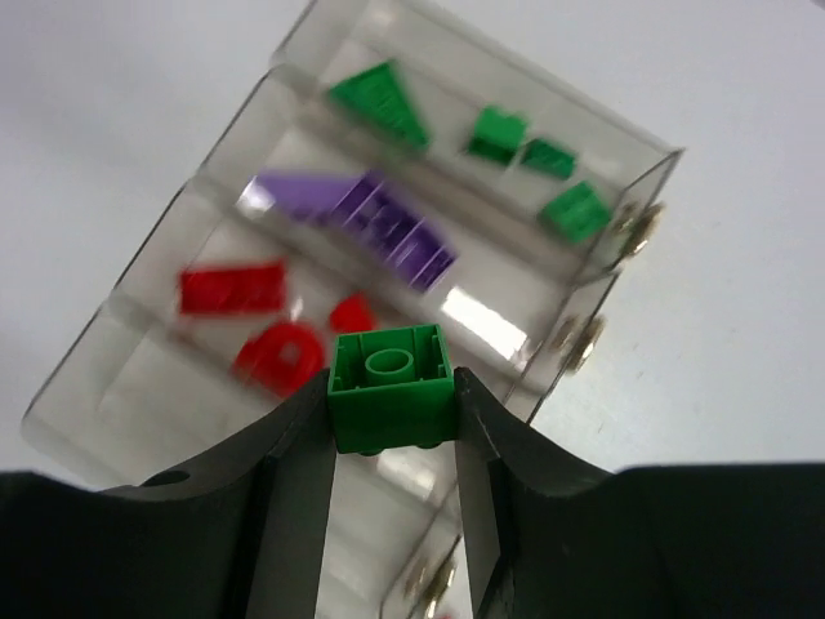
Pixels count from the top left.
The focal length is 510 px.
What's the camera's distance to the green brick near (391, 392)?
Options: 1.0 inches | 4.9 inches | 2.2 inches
4.9 inches
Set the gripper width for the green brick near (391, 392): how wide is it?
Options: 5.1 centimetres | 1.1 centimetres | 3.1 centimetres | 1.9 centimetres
3.1 centimetres
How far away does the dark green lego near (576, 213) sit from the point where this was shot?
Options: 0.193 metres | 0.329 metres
0.329 metres
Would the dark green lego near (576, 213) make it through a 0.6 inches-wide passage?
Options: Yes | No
No
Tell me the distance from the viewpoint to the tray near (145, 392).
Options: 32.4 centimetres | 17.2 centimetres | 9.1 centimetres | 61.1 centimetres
32.4 centimetres
